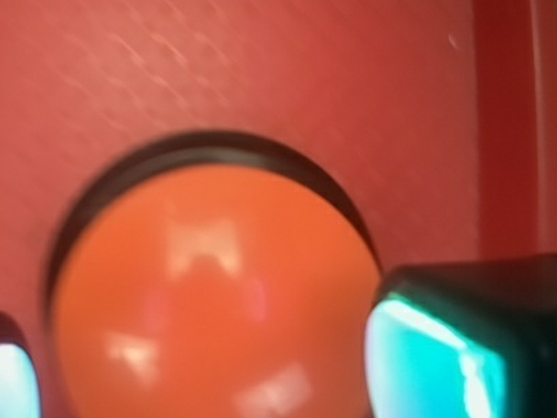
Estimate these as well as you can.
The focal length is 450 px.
> How much distance separates the camera from the spot at pixel (286, 240)?
(A) 0.373 meters (B) 0.094 meters (C) 0.188 meters
B
> Depth reading at the spot at pixel (145, 215)?
(A) 0.020 meters (B) 0.042 meters (C) 0.088 meters (D) 0.009 meters
C
> What's the distance to the spot at pixel (222, 213) from the camera position?
(A) 0.091 meters (B) 0.131 meters
A
> Is it more than 0.06 meters from the camera to the spot at pixel (385, 56)?
(A) Yes (B) No
A
> In terms of distance from the camera, does the spot at pixel (401, 32) exceed the spot at pixel (59, 23)?
(A) No (B) Yes
B
